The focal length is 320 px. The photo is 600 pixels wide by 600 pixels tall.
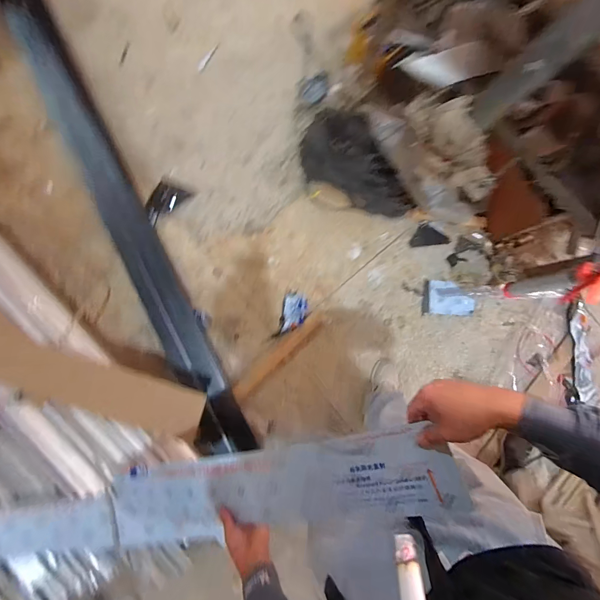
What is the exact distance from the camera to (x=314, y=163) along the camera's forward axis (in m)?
1.500

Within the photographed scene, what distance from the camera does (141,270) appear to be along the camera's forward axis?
125.1 cm

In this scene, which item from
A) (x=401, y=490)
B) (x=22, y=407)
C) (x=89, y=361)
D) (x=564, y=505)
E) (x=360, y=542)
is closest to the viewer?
(x=401, y=490)

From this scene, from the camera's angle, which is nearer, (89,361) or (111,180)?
(89,361)

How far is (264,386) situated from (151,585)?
753 mm

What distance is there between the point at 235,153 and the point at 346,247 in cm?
66.0

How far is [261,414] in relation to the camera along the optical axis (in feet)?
4.321

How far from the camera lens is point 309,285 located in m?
1.423

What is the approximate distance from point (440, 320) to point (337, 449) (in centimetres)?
111.3

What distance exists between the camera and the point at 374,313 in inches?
56.32

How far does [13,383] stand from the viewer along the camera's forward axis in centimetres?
118.3

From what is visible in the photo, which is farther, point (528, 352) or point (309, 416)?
point (528, 352)

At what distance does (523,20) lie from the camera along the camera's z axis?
91.1cm

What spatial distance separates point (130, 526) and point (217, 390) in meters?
0.467

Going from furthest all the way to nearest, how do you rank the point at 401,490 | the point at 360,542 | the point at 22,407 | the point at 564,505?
1. the point at 564,505
2. the point at 22,407
3. the point at 360,542
4. the point at 401,490

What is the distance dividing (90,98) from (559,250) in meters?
2.228

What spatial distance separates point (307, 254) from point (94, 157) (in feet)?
3.098

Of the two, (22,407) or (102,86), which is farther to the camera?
(102,86)

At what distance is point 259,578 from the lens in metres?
0.578

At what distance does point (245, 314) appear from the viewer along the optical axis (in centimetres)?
136.8

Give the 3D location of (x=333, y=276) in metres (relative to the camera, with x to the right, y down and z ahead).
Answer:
(0.149, -0.104, 1.447)

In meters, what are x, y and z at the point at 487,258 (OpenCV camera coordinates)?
(0.894, -0.199, 1.535)

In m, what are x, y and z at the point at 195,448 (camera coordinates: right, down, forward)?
(-0.360, 0.510, 1.109)
